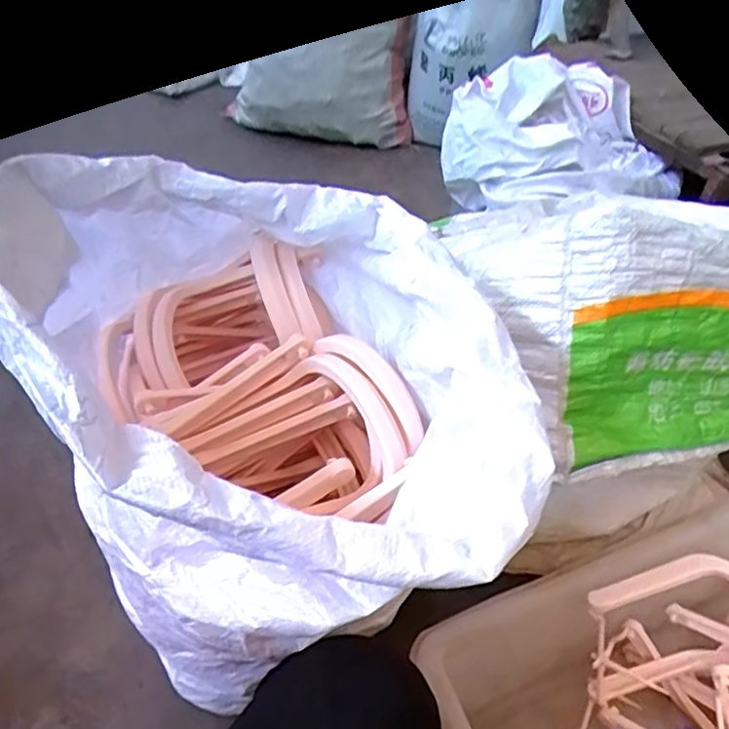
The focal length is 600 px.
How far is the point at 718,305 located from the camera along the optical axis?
0.564 m

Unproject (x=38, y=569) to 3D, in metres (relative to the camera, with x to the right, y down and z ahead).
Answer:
(-0.478, 0.301, 0.878)

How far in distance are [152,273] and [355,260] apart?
20.1 cm

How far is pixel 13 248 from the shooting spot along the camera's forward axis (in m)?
0.410

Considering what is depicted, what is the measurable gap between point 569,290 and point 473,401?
217 mm

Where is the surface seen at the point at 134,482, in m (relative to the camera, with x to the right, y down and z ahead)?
(-0.116, 0.060, 0.301)

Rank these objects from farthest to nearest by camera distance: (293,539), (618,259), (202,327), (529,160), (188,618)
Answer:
(529,160) > (202,327) > (618,259) > (188,618) > (293,539)

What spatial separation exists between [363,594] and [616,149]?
3.194ft

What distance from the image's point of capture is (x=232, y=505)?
0.308 metres

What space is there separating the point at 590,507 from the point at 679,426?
0.200 metres

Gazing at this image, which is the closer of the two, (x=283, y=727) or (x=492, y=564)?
(x=492, y=564)

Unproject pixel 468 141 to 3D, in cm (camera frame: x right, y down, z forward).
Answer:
(18.9, -40.6, 109.0)

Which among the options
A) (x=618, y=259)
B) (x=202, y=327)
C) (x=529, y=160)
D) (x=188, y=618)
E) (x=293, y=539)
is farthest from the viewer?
(x=529, y=160)

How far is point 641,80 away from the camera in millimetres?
1122

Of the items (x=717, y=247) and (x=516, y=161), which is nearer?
(x=717, y=247)

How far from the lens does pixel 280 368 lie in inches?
21.22

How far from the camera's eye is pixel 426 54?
69.59 inches

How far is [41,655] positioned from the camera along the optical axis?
807mm

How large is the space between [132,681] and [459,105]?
106.5 cm

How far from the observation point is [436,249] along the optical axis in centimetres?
48.9

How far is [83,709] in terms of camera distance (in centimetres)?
74.5

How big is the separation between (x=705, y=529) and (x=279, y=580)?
1.782 ft

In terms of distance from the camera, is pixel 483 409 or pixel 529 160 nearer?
pixel 483 409
